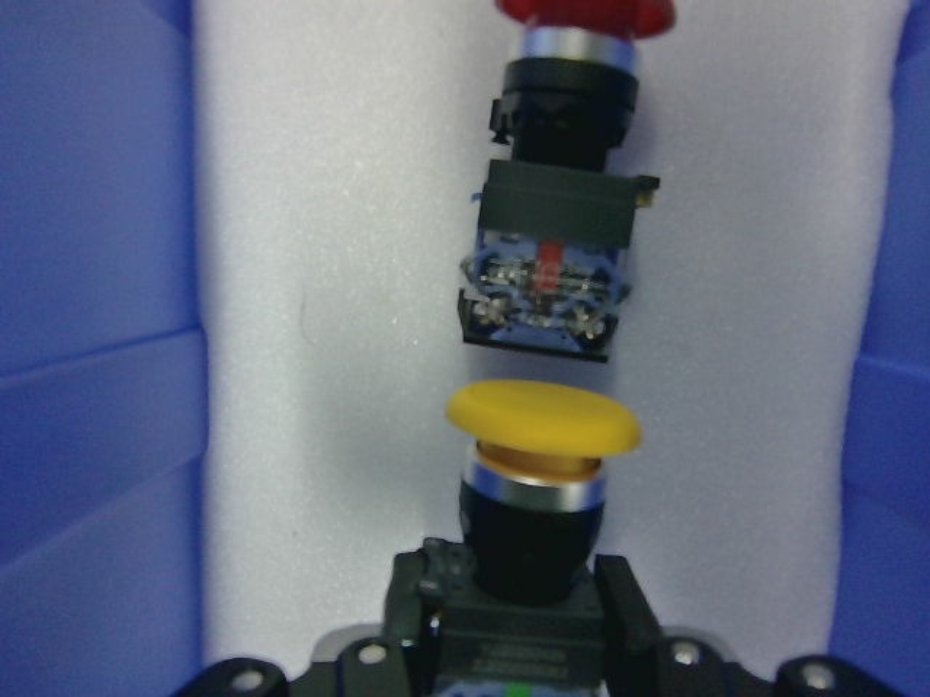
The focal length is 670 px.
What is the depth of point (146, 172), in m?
0.149
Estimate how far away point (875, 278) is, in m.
0.170
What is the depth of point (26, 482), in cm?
11.3
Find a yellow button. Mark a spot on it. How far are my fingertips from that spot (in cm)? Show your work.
Where the fingertips would meet: at (521, 592), depth ≈ 16.0 cm
Yellow button: at (520, 414), depth ≈ 13.2 cm
Ahead = object depth - fingertip depth = 13.2 - 16.0 = -2.8 cm
Right of the fingertips ≈ -0.2 cm
Down from the fingertips ≈ -4.5 cm
Total distance = √(ahead² + right² + down²) = √((-2.8)² + (-0.2)² + (-4.5)²) = 5.3 cm
